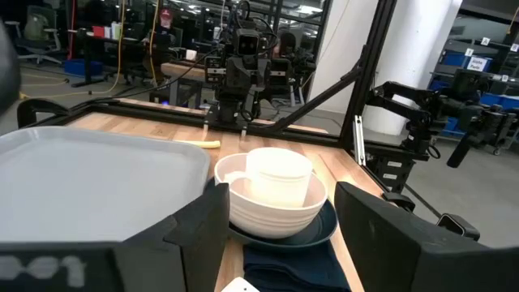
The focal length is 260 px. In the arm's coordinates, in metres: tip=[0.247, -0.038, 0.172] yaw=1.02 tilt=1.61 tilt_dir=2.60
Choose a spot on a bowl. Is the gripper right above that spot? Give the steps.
Bowl: pixel (274, 222)
Where the gripper would land: below the picture
Error right in the picture ≈ 0.024 m
Error up in the picture ≈ 0.147 m
Picture right, in the arm's axes = (cos(yaw), sin(yaw)) = (cos(1.02), sin(1.02)) = (0.523, 0.852)
Picture up, in the arm's axes = (-sin(yaw), cos(yaw)) = (-0.852, 0.523)
Move = error right · picture right + error up · picture up = 0.024 · (0.523, 0.852) + 0.147 · (-0.852, 0.523) = (-0.113, 0.097) m
New position = tip + move = (0.247, -0.038) + (-0.113, 0.097) = (0.134, 0.059) m
Distance to move = √((-0.113)² + 0.097²) = 0.149 m
Lined up (within 0.02 m)? 0.149 ≥ 0.02, so no
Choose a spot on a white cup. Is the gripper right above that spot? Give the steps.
White cup: pixel (278, 169)
Where the gripper would land: below the picture
Error right in the picture ≈ 0.021 m
Error up in the picture ≈ 0.196 m
Picture right, in the arm's axes = (cos(yaw), sin(yaw)) = (cos(1.02), sin(1.02)) = (0.523, 0.852)
Picture up, in the arm's axes = (-sin(yaw), cos(yaw)) = (-0.852, 0.523)
Move = error right · picture right + error up · picture up = 0.021 · (0.523, 0.852) + 0.196 · (-0.852, 0.523) = (-0.156, 0.120) m
New position = tip + move = (0.247, -0.038) + (-0.156, 0.120) = (0.091, 0.082) m
Distance to move = √((-0.156)² + 0.120²) = 0.197 m
Lined up (within 0.02 m)? 0.197 ≥ 0.02, so no
